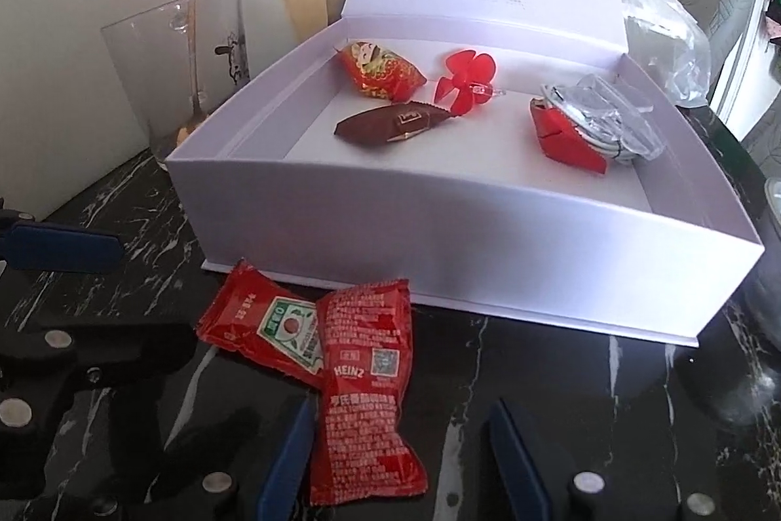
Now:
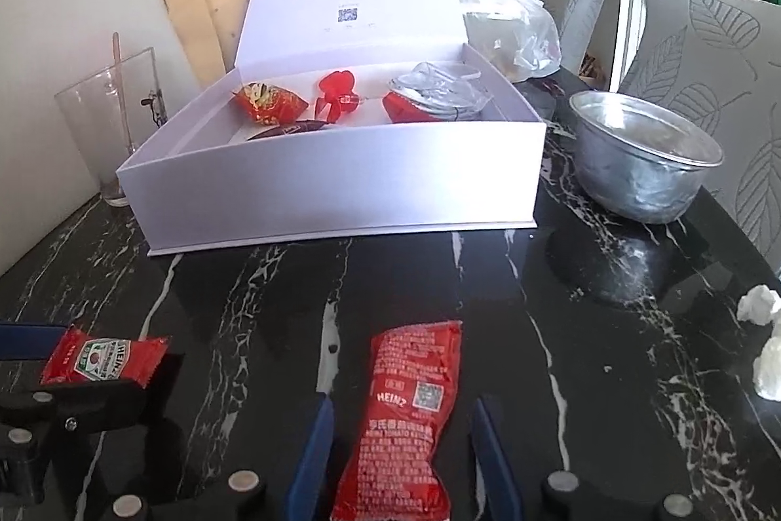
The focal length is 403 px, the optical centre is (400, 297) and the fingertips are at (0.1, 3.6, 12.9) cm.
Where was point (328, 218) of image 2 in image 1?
[463, 288]
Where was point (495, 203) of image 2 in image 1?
[670, 315]
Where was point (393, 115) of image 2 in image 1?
[544, 133]
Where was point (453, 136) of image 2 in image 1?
[647, 233]
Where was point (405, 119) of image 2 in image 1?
[561, 149]
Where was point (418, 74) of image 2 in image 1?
[583, 89]
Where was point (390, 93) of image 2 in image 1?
[547, 103]
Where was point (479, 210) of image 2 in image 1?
[650, 319]
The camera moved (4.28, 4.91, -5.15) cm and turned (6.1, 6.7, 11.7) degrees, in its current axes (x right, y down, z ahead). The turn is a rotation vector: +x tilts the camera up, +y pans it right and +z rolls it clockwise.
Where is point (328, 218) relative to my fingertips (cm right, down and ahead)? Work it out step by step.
Match in image 1: (463, 288)
Lens distortion: small
With the camera's turn undone = (463, 288) rotated by (-6.1, -6.7, -11.7) degrees = (417, 323)
Parallax in y = 323 − 218 = 105 px
Pixels from centre = 323 − 297 = 26 px
Depth = (focal length × move down − pixels from centre × move ahead) ÷ parallax = (403 × 4.91 − 26 × (-5.15)) ÷ 105 = (1978.73 − (-133.9)) ÷ 105 = 2112.63 ÷ 105 = 20.1 cm
Right of the camera = (x − centre x) × depth ÷ focal length = (328 − 400) × 20.1 ÷ 403 = -3.6 cm
Down from the camera = (y − centre y) × depth ÷ focal length = (218 − 297) × 20.1 ÷ 403 = -3.9 cm
From the fingertips = (right, down, depth) − fingertips = (-3.6, -3.9, 20.1) − (0.1, 3.6, 12.9) = (-3.7, -7.5, 7.2) cm
Would the fingertips close on that exact spot? no
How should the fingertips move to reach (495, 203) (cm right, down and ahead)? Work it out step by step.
Match in image 1: (670, 315)
Lens distortion: too large to triangulate
Depth ≈ 19.5 cm
Right of the camera ≈ 4.8 cm
Down from the camera ≈ -4.7 cm
From the fingertips = (right, down, depth) − fingertips = (4.8, -4.7, 19.5) − (0.1, 3.6, 12.9) = (4.7, -8.3, 6.6) cm
Would the fingertips close on that exact spot? no
